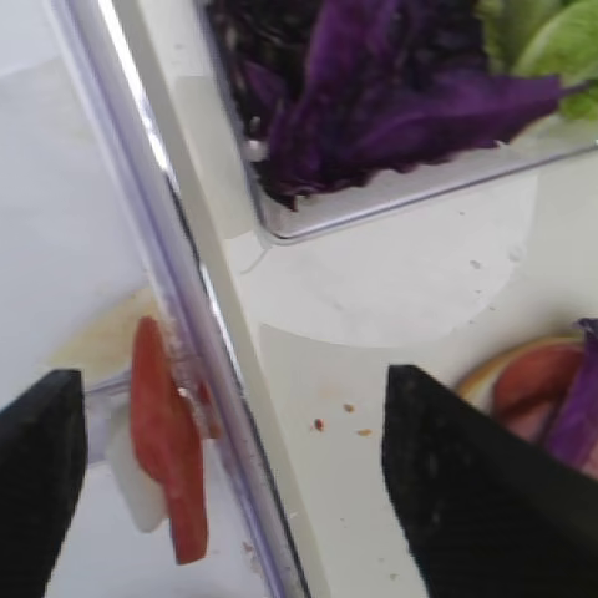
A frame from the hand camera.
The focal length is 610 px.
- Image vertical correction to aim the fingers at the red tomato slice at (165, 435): down
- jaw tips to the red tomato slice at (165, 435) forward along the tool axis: 3.0 inches
